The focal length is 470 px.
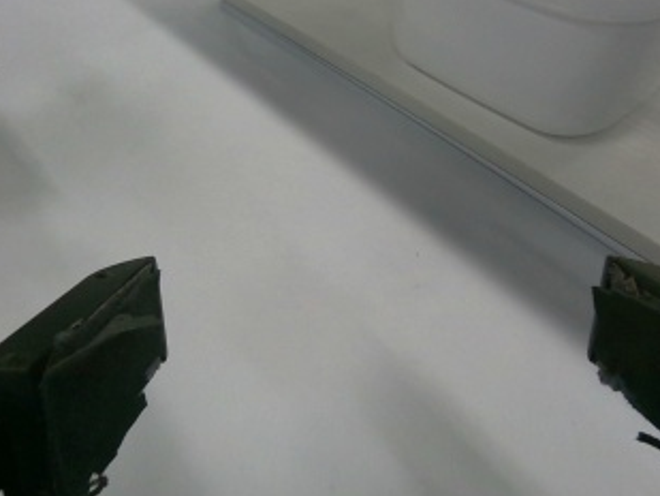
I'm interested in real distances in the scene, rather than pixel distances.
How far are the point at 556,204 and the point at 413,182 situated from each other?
0.060 meters

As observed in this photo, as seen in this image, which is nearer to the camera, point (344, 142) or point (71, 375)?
point (71, 375)

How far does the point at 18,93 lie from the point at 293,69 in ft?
0.540

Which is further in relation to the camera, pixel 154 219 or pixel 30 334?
pixel 154 219

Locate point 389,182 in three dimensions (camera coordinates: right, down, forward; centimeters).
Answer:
(2.7, -3.0, 21.2)

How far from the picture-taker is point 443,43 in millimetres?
205

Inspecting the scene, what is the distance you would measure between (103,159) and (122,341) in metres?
0.194

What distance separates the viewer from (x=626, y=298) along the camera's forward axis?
0.080 metres

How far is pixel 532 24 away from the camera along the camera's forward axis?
6.47 inches

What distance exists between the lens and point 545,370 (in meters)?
0.157

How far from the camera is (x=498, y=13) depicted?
173 millimetres

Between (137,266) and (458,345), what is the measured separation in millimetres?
119

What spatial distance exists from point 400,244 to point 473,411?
7.0 centimetres

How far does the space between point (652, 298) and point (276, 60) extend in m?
0.243

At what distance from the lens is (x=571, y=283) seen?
0.573 feet

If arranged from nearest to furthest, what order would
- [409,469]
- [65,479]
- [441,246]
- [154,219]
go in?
1. [65,479]
2. [409,469]
3. [441,246]
4. [154,219]

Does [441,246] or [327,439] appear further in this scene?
[441,246]

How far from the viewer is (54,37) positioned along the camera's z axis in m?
0.309

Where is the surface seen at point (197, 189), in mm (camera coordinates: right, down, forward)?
(-62, -28, 220)

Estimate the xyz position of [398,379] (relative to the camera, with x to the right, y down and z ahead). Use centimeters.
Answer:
(2.4, 4.5, 16.1)

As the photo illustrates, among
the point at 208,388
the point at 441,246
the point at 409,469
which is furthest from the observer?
the point at 441,246

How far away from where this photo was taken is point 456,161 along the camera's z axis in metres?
0.215

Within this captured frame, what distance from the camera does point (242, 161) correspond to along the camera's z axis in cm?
22.8
